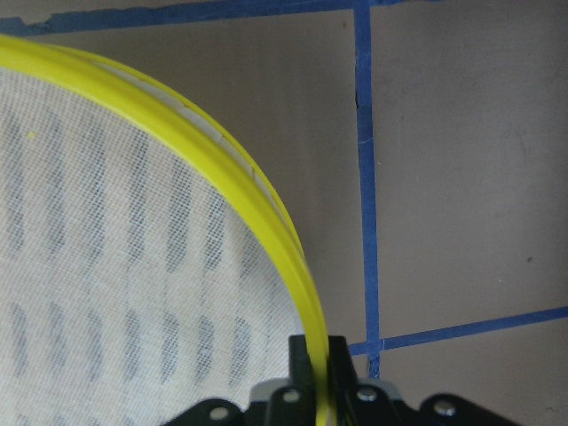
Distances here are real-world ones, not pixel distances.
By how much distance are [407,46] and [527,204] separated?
14.3cm

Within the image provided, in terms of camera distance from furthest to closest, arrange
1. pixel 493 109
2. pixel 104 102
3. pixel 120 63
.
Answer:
pixel 493 109, pixel 120 63, pixel 104 102

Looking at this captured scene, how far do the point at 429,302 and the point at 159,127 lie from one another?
0.843 ft

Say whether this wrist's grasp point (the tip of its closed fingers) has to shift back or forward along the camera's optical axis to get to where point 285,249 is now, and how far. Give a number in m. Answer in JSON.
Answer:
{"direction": "back", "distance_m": 0.043}

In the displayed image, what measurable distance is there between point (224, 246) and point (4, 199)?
0.08 m

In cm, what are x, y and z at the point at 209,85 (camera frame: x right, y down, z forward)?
(-4.4, -7.5, 24.2)

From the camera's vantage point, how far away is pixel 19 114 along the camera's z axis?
5.36 inches

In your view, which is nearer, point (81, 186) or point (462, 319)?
point (81, 186)

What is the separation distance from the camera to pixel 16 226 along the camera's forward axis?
15.2cm

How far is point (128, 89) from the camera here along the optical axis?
0.351ft

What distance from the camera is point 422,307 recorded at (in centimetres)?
30.5

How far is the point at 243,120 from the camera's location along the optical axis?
25.0cm

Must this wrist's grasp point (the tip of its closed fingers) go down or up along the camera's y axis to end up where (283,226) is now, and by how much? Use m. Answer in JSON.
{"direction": "up", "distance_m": 0.054}

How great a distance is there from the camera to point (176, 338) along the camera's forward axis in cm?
16.7

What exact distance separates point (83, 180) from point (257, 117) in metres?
0.13

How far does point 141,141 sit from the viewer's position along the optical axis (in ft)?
0.46

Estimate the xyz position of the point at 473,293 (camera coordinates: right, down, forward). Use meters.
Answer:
(0.140, 0.060, 0.308)

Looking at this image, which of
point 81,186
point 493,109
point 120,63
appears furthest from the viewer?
point 493,109

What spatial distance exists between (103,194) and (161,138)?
54 millimetres

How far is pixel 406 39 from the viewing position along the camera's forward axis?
0.823ft

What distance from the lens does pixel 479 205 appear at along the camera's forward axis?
28.9cm

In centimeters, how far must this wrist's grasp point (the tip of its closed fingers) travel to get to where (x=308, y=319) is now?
4.3

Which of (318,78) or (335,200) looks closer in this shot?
(318,78)

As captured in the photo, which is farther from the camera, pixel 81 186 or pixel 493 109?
pixel 493 109

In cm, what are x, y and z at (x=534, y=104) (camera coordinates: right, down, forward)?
(16.6, -7.3, 27.4)

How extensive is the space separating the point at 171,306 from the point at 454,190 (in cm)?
20.7

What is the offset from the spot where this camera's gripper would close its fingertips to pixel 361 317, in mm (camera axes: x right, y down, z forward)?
(43, 18, 140)
